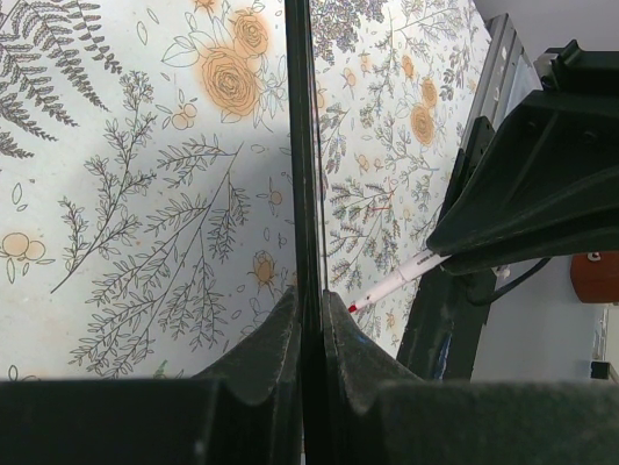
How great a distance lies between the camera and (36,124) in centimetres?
20.5

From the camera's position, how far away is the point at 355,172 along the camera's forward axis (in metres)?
0.359

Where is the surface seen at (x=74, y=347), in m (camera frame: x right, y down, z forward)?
(-0.106, 0.052, 0.205)

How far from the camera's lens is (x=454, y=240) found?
0.668 ft

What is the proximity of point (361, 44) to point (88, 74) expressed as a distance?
9.19 inches

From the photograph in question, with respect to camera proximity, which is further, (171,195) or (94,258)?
(171,195)

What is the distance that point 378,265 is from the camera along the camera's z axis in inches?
14.39

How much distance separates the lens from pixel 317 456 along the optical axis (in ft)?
0.294

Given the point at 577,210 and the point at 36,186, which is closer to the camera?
the point at 577,210

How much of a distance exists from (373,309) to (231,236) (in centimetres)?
13.9

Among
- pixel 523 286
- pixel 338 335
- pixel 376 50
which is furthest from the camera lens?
pixel 523 286

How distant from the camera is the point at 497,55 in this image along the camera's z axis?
58.5cm

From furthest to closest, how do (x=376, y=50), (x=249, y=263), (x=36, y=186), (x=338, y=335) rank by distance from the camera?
(x=376, y=50) > (x=249, y=263) > (x=36, y=186) > (x=338, y=335)

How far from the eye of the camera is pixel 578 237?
18.5cm

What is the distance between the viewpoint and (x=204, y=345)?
0.821ft

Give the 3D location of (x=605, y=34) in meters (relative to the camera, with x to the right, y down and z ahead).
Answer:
(0.386, -0.258, 0.585)

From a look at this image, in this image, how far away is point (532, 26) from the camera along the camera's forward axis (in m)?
0.613

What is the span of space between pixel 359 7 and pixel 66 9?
245 millimetres

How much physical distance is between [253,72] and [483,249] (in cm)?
18.4

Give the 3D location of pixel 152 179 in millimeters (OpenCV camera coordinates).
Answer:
(-82, -28, 241)

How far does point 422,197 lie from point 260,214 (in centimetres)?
19.2

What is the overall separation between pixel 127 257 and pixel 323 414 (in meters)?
0.162
